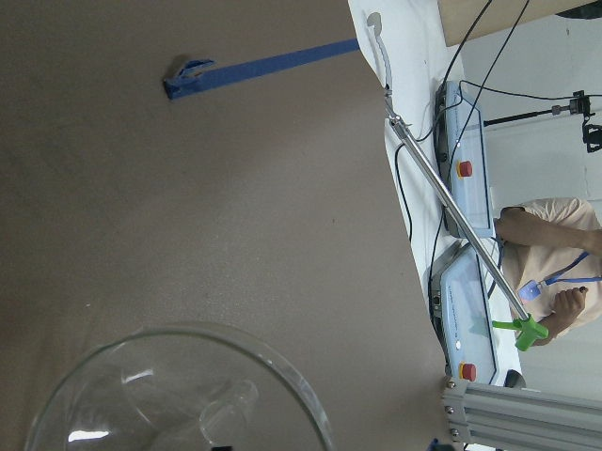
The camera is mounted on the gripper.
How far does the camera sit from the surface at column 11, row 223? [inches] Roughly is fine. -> The camera is 6 in from the surface at column 11, row 223.
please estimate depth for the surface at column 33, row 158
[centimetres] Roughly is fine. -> Roughly 17 cm from the viewpoint.
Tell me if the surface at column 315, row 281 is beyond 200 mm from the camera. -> yes
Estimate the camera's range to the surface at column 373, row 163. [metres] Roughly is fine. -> Somewhere near 0.39 m.
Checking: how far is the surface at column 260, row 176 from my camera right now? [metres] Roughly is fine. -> It's roughly 0.27 m from the lens.
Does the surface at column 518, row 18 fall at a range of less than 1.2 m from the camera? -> yes
